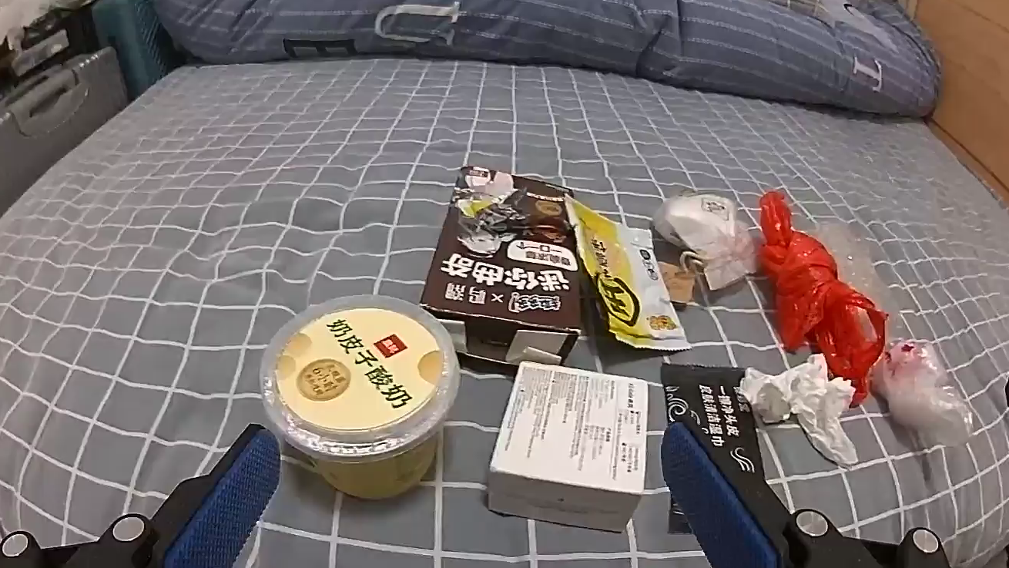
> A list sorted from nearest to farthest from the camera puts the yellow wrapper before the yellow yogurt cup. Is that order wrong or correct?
Wrong
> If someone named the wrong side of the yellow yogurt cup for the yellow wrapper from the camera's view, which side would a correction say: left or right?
Right
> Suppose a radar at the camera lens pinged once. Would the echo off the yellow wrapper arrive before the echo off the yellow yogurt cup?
No
